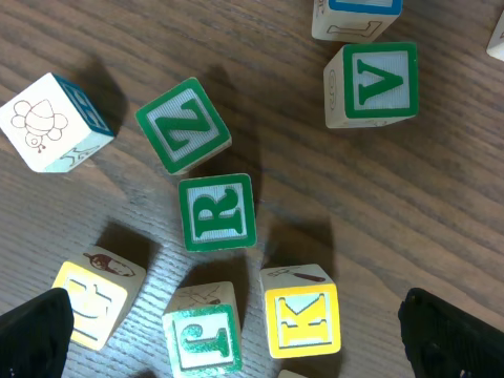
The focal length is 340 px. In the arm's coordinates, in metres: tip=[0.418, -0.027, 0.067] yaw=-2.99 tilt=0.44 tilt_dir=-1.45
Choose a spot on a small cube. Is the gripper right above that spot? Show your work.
Small cube: pixel (297, 287)
Spot straight below the gripper: (228, 253)
Error right in the image ≈ 0.028 m
Error up in the image ≈ -0.006 m
Image right, in the arm's axes = (cos(yaw), sin(yaw)) = (cos(-2.99), sin(-2.99)) = (-0.989, -0.151)
Image up, in the arm's axes = (-sin(yaw), cos(yaw)) = (0.151, -0.989)
Move = error right × image right + error up × image up = 0.028 × (-0.989, -0.151) + (-0.006) × (0.151, -0.989) = (-0.029, 0.002) m
Target = tip + move = (0.418, -0.027) + (-0.029, 0.002) = (0.389, -0.025) m
Length of the move = √((-0.029)² + 0.002²) = 0.029 m
Lined up (within 0.02 m)? 0.029 ≥ 0.02, so no
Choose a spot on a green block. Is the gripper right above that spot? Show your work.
Green block: pixel (215, 197)
Spot straight below the gripper: (228, 253)
Error right in the image ≈ -0.006 m
Error up in the image ≈ 0.029 m
Image right, in the arm's axes = (cos(yaw), sin(yaw)) = (cos(-2.99), sin(-2.99)) = (-0.989, -0.151)
Image up, in the arm's axes = (-sin(yaw), cos(yaw)) = (0.151, -0.989)
Move = error right × image right + error up × image up = -0.006 × (-0.989, -0.151) + 0.029 × (0.151, -0.989) = (0.010, -0.028) m
Target = tip + move = (0.418, -0.027) + (0.010, -0.028) = (0.428, -0.055) m
Length of the move = √(0.010² + (-0.028)²) = 0.030 m
Lined up (within 0.02 m)? 0.030 ≥ 0.02, so no
